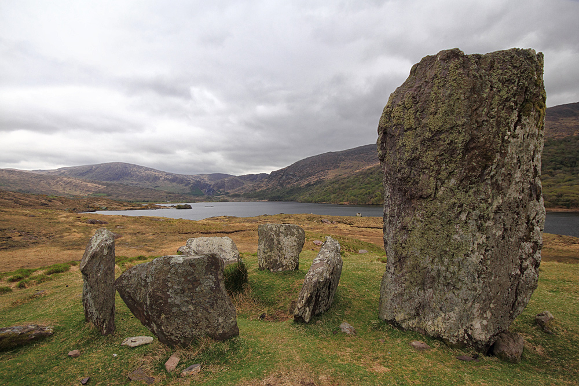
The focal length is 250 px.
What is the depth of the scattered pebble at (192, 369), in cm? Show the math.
Edge pixels: (181, 373), (201, 367)
Actual span ≈ 37.5 cm
Span in pixels = √((201 - 181)² + (373 - 367)²) = 21 px
Distance from the camera = focal length · actual span / span in pixels = 250 · 37.5 / 21 = 446.4 cm
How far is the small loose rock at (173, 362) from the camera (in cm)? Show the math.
Edge pixels: (178, 355), (166, 370)
Actual span ≈ 34.8 cm
Span in pixels = √((178 - 166)² + (370 - 355)²) = 19 px
Distance from the camera = focal length · actual span / span in pixels = 250 · 34.8 / 19 = 457.9 cm
